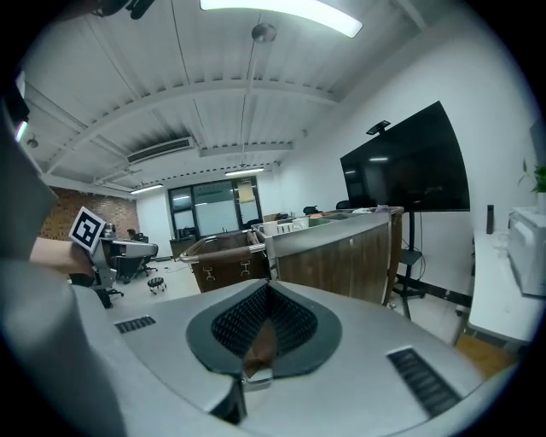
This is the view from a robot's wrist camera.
What's the extra depth of pixel (300, 120) beyond the cart at pixel (341, 248)? Tell me briefly. -> 172 cm.
Is it pixel (193, 170) or pixel (309, 107) that's farther from the camera? Tell me briefly. -> Pixel (193, 170) is more distant.
distance from camera to pixel (174, 293)? Tell me briefly. -> Approximately 181 cm.
